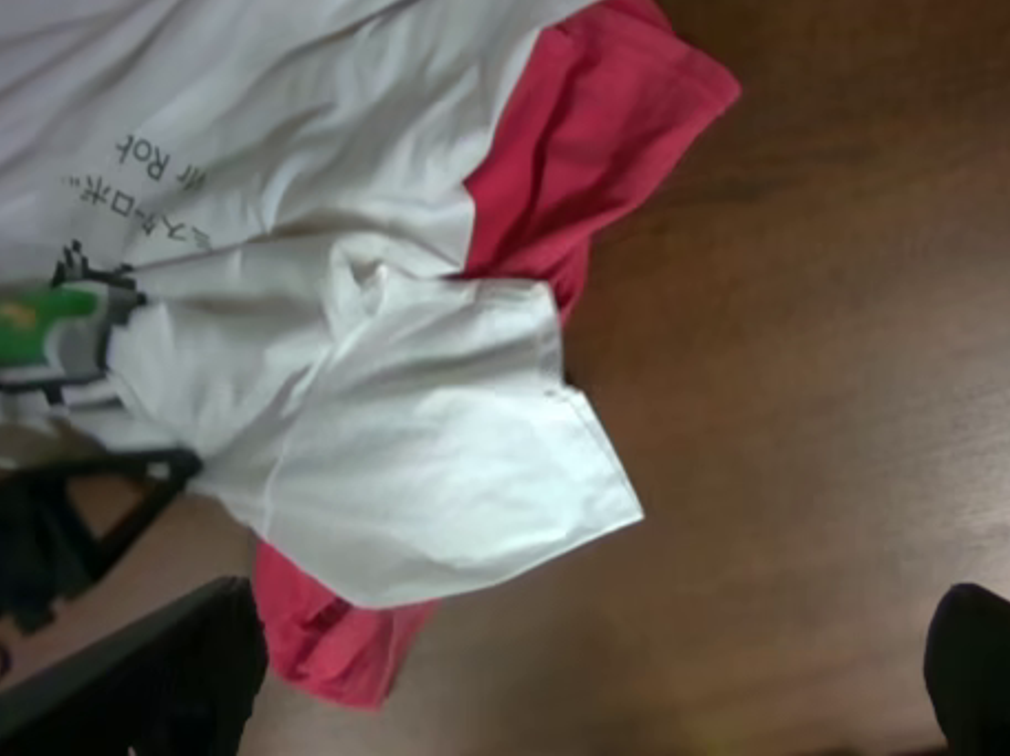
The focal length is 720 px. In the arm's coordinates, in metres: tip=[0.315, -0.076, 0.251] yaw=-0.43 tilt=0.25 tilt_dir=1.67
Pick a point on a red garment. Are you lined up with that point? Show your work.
Red garment: at (624, 93)
Where the gripper would land: (667, 314)
Gap right in the picture ≈ -0.022 m
Gap up in the picture ≈ 0.102 m
Picture right, in the arm's axes = (cos(yaw), sin(yaw)) = (cos(-0.43), sin(-0.43)) = (0.909, -0.417)
Picture up, in the arm's axes = (-sin(yaw), cos(yaw)) = (0.417, 0.909)
Move = gap right * picture right + gap up * picture up = -0.022 * (0.909, -0.417) + 0.102 * (0.417, 0.909) = (0.023, 0.102) m
Target = tip + move = (0.315, -0.076) + (0.023, 0.102) = (0.338, 0.026) m
Distance to move = sqrt(0.023^2 + 0.102^2) = 0.105 m
Lined up (within 0.02 m)? 0.105 >= 0.02, so no
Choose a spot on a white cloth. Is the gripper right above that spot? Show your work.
White cloth: at (162, 111)
Where the gripper would land: (667, 314)
Gap right in the picture ≈ -0.259 m
Gap up in the picture ≈ 0.099 m
Picture right, in the arm's axes = (cos(yaw), sin(yaw)) = (cos(-0.43), sin(-0.43)) = (0.909, -0.417)
Picture up, in the arm's axes = (-sin(yaw), cos(yaw)) = (0.417, 0.909)
Move = gap right * picture right + gap up * picture up = -0.259 * (0.909, -0.417) + 0.099 * (0.417, 0.909) = (-0.194, 0.198) m
Target = tip + move = (0.315, -0.076) + (-0.194, 0.198) = (0.121, 0.122) m
Distance to move = sqrt((-0.194)^2 + 0.198^2) = 0.277 m
Lined up (within 0.02 m)? 0.277 >= 0.02, so no
